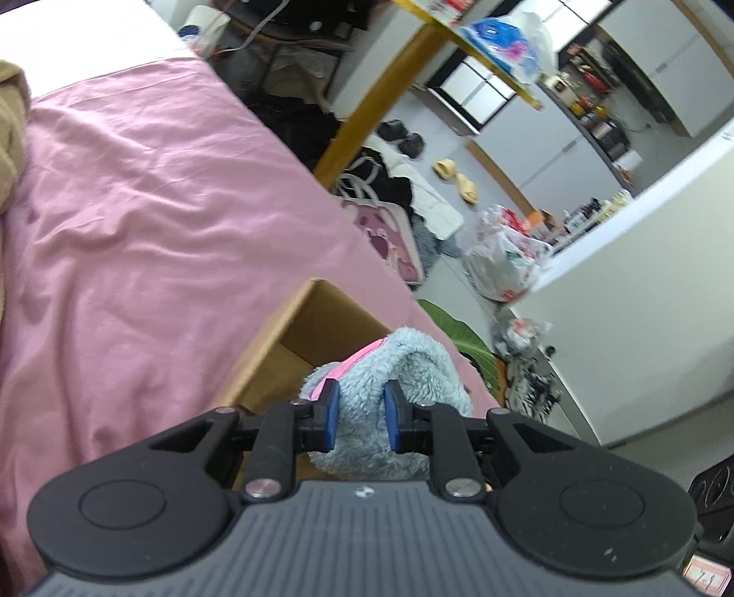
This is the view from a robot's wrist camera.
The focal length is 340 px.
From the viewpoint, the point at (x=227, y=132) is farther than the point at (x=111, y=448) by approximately 17.9 centimetres.
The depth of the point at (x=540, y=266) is 118.9 centimetres.
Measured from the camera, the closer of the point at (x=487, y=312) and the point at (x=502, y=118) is the point at (x=487, y=312).
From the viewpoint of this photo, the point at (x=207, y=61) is 74.0 centimetres away.
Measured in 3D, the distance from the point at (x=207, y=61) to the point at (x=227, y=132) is 73.0 centimetres.
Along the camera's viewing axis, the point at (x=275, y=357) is 25.9 centimetres out.
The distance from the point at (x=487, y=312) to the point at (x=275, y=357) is 110.6 centimetres.
